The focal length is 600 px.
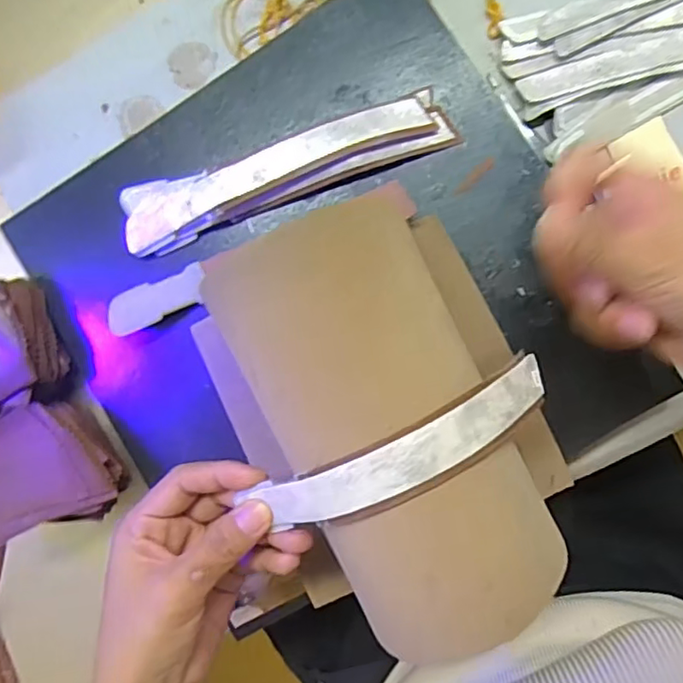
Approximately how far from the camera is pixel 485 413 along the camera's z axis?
239 millimetres

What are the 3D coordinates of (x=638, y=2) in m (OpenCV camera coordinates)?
(0.171, -0.195, 0.348)

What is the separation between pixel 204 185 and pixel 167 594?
0.223 metres

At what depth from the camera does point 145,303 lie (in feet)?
1.166

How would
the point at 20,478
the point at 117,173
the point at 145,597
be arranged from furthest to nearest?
the point at 117,173 → the point at 20,478 → the point at 145,597

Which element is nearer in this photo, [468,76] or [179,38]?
[468,76]

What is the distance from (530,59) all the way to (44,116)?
0.317m

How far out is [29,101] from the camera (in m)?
0.403

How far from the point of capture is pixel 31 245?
381mm

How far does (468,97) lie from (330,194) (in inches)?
3.82

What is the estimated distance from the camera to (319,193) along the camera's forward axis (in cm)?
36.2

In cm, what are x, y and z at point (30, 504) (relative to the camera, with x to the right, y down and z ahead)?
(-17.9, 9.4, 34.0)

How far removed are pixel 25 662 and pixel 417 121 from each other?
17.62 inches

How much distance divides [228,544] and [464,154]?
25.1cm

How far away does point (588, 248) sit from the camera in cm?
23.6

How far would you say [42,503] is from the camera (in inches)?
13.35

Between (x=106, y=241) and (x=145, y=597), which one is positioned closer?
(x=145, y=597)

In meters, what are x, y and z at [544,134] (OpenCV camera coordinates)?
(0.123, -0.125, 0.364)

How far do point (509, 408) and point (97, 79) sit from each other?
344mm

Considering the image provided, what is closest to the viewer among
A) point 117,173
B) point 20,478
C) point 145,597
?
point 145,597

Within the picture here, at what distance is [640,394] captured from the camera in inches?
13.45

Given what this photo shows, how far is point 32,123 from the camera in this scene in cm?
40.4

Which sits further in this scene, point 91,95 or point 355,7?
point 91,95
